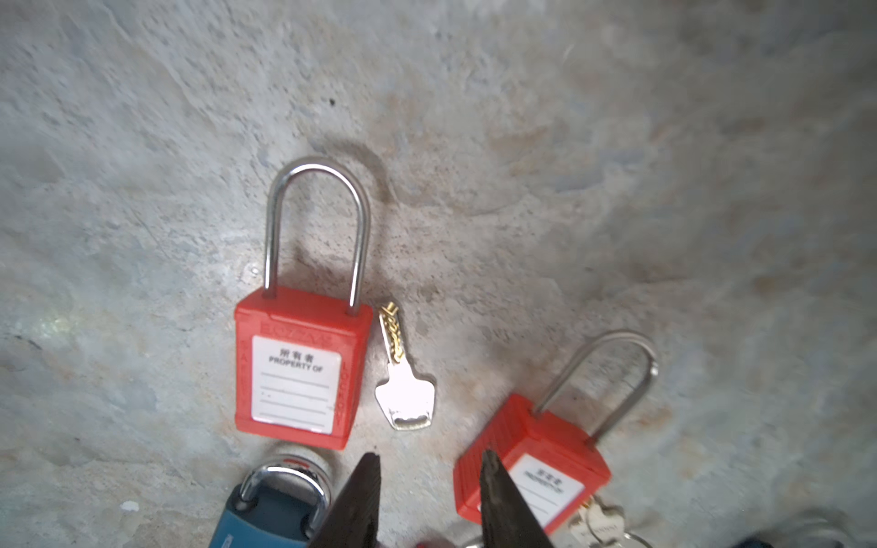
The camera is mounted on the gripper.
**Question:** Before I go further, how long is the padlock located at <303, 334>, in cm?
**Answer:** 8.8 cm

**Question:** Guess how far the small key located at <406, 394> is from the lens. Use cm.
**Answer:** 12.3 cm

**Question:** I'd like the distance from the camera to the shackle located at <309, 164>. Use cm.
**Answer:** 8.9 cm

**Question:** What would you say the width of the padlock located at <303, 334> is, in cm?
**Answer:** 3.8 cm

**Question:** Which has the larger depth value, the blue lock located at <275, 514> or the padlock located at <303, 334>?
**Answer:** The blue lock

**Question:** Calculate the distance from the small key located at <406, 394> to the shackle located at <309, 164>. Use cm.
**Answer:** 8.5 cm

